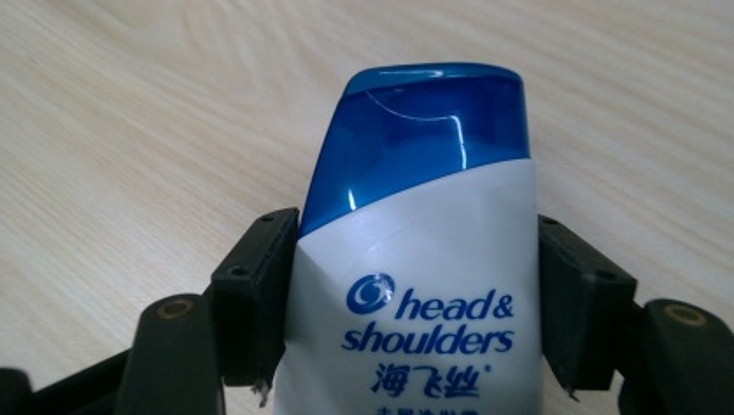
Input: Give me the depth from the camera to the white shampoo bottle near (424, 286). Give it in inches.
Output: It's roughly 2.9in from the lens.
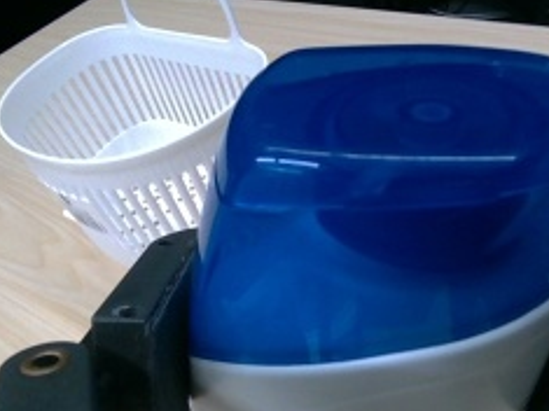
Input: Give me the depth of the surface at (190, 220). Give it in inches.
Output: It's roughly 10.2in from the lens.
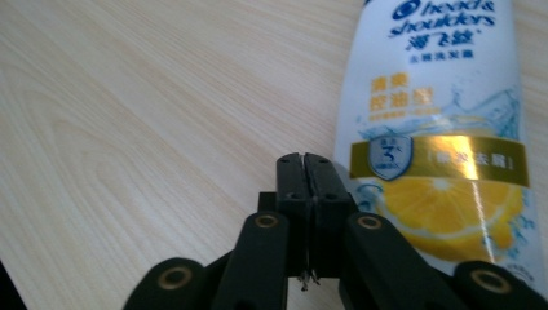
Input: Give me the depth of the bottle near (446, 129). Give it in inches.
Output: It's roughly 3.4in from the lens.
